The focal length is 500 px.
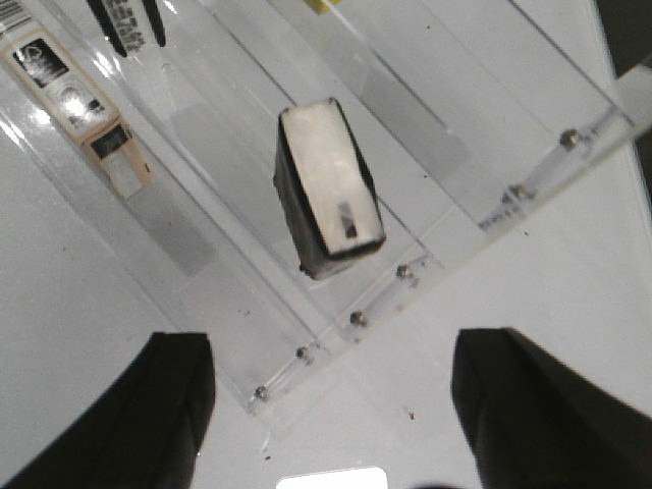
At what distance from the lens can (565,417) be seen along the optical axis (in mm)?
80

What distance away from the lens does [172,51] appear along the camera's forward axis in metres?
0.337

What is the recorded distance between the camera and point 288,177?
0.180m

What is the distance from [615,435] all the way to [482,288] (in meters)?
0.272

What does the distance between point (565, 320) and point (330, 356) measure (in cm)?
16.3

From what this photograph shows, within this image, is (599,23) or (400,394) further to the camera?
(599,23)

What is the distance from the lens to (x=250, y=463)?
28.8 centimetres

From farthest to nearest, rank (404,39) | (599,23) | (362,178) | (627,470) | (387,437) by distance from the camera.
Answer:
(599,23)
(404,39)
(387,437)
(362,178)
(627,470)

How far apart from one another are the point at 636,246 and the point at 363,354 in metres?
0.216

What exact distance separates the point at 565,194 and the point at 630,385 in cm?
13.6

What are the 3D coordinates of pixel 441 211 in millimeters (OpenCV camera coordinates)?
(81, -15, 344)

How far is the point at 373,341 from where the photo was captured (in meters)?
0.316

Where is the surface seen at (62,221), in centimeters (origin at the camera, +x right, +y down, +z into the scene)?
(-15.5, -0.7, 30.1)

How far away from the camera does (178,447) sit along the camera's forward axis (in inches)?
3.37

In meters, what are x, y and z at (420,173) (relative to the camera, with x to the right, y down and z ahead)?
(0.068, -0.041, 0.348)

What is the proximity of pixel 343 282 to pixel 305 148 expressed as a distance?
16.0 cm

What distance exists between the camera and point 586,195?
36.6 centimetres

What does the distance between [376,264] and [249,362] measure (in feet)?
0.331

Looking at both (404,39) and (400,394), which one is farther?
(404,39)

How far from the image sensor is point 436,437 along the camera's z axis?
30.9 centimetres

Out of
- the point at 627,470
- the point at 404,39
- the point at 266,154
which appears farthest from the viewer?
the point at 404,39

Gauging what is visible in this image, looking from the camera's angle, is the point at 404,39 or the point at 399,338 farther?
the point at 404,39

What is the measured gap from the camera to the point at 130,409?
0.281 feet
